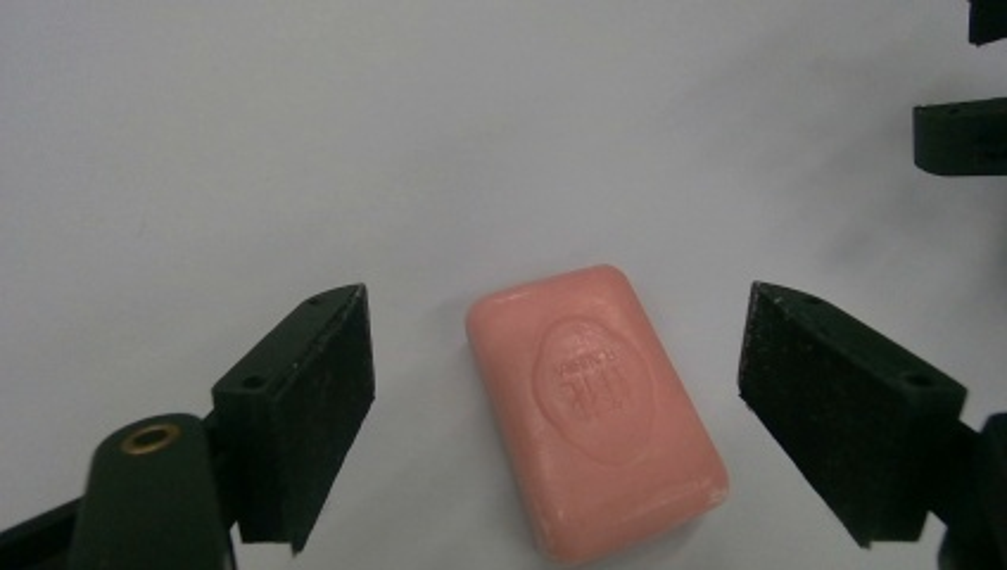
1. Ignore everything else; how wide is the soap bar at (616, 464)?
5.2 centimeters
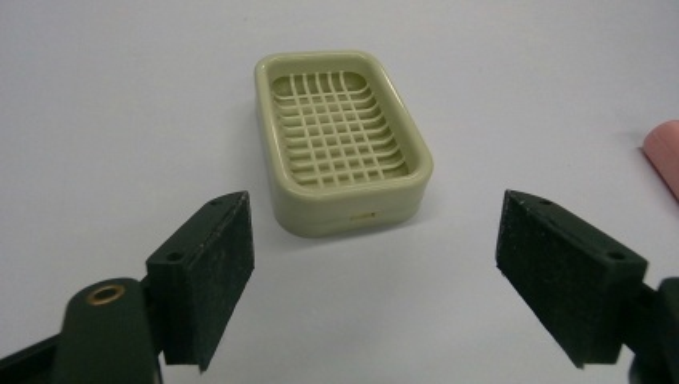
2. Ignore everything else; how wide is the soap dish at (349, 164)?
8.9 centimeters
